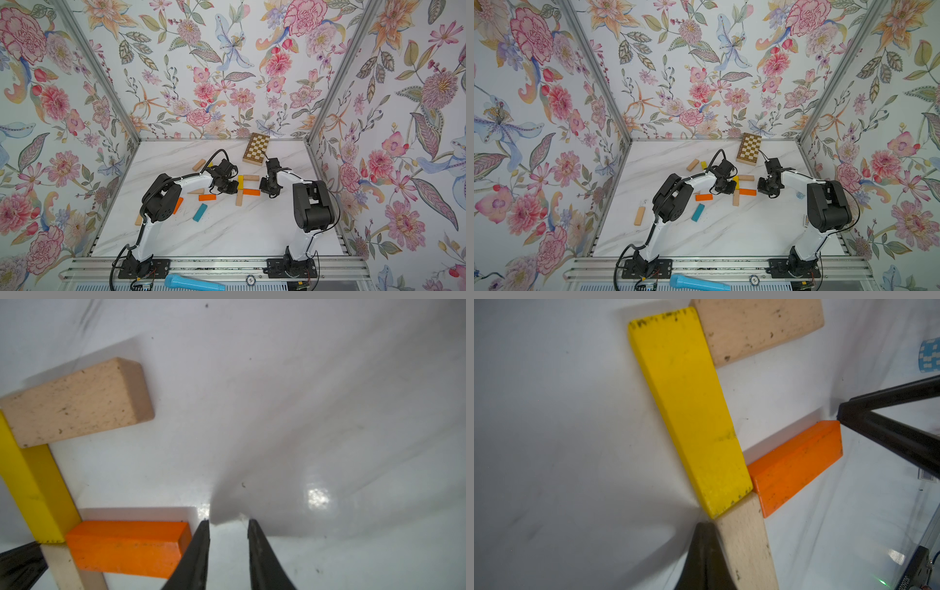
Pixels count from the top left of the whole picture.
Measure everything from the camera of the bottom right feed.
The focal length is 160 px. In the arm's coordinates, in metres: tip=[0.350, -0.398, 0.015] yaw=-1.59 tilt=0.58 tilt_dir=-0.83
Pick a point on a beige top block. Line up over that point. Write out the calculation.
Beige top block: pixel (758, 329)
Spot straight below the gripper: (703, 531)
Gap right in the picture ≈ 0.023 m
Gap up in the picture ≈ 0.103 m
Picture right, in the arm's axes = (cos(yaw), sin(yaw)) = (cos(-1.59), sin(-1.59)) = (-0.019, -1.000)
Picture up, in the arm's axes = (-sin(yaw), cos(yaw)) = (1.000, -0.019)
Move = gap right * picture right + gap up * picture up = 0.023 * (-0.019, -1.000) + 0.103 * (1.000, -0.019) = (0.103, -0.025) m
Goal = tip + move = (0.350, -0.398) + (0.103, -0.025) = (0.453, -0.423) m
Length of the move = sqrt(0.103^2 + (-0.025)^2) = 0.106 m
Lined up already (within 0.02 m)? 0.106 >= 0.02, so no
